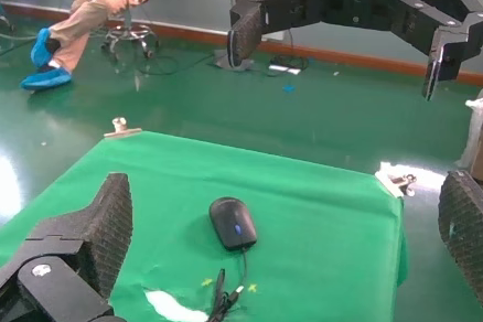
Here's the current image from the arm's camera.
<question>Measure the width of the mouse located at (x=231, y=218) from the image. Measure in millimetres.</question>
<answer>It measures about 55 mm.</answer>
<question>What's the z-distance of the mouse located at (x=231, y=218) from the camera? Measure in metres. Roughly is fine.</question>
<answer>Looks like 0.74 m.</answer>
